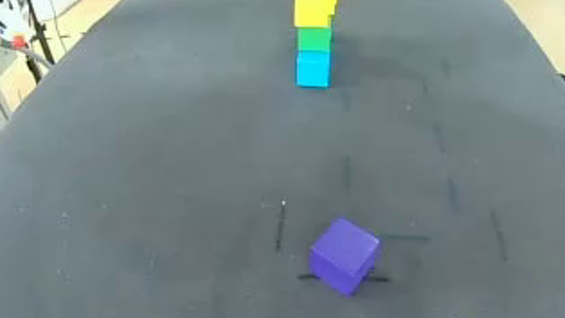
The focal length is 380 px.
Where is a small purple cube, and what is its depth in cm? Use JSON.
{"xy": [342, 256], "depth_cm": 21.2}
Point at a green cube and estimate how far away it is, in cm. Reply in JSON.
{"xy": [315, 40], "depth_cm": 32.9}
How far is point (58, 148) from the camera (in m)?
0.30
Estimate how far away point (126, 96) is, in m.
0.35
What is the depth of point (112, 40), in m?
0.43
